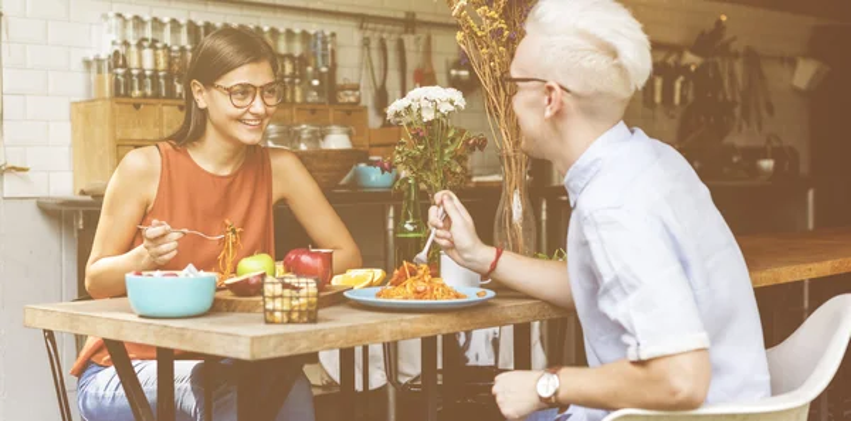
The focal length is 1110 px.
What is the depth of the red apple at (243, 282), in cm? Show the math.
Opposite edges: (224, 283), (266, 276)
Physical size ≈ 8.9 cm
Apparent size = √((266 - 224)² + (283 - 276)²) = 43 px
Distance = focal length × physical size / apparent size = 1110 × 8.9 / 43 = 229.7 cm
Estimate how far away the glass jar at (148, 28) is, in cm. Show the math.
Opposite edges: (149, 17), (148, 41)
Physical size ≈ 12.7 cm
Apparent size = √((149 - 148)² + (41 - 17)²) = 24 px
Distance = focal length × physical size / apparent size = 1110 × 12.7 / 24 = 587.4 cm
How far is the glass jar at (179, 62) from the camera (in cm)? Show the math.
Opposite edges: (179, 45), (177, 76)
Physical size ≈ 16.0 cm
Apparent size = √((179 - 177)² + (76 - 45)²) = 31 px
Distance = focal length × physical size / apparent size = 1110 × 16.0 / 31 = 572.9 cm
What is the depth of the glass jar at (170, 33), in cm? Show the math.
Opposite edges: (171, 17), (171, 45)
Physical size ≈ 14.8 cm
Apparent size = 45 - 17 = 28 px
Distance = focal length × physical size / apparent size = 1110 × 14.8 / 28 = 586.7 cm
